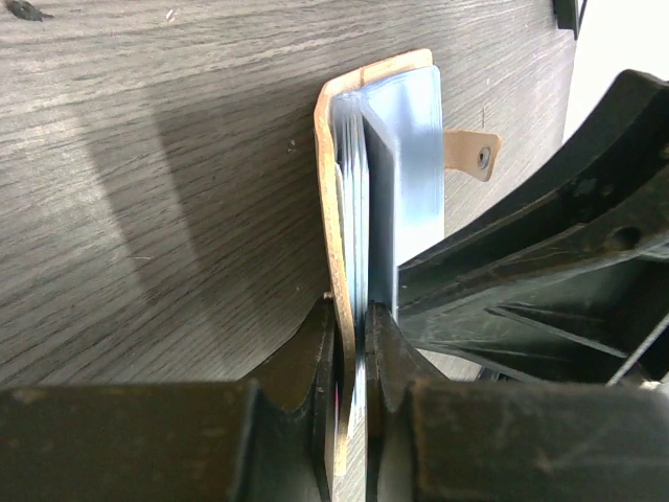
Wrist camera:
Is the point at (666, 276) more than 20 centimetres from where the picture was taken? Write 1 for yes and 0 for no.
0
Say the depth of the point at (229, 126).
Approximately 12.6 centimetres.
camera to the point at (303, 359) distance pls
Maybe 9.2 centimetres.
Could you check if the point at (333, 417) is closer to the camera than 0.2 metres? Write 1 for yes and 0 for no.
1
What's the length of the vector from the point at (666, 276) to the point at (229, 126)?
13.8 centimetres
